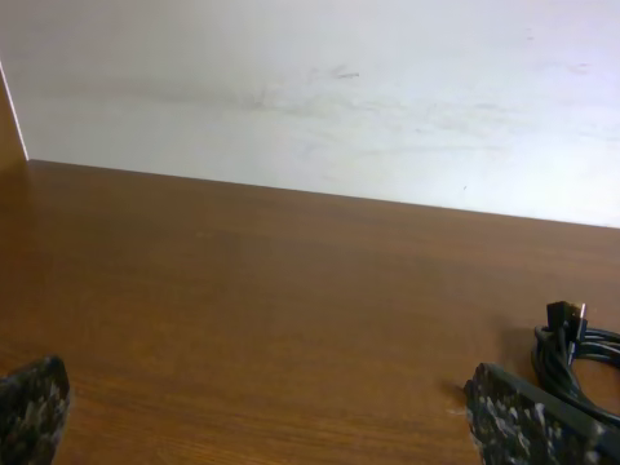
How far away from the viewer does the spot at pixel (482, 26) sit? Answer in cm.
51 cm
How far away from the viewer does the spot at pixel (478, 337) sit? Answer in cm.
38 cm
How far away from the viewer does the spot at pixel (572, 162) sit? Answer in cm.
57 cm
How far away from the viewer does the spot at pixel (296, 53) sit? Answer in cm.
55 cm
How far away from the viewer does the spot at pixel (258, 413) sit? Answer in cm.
29 cm
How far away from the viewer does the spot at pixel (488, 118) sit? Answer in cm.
56 cm
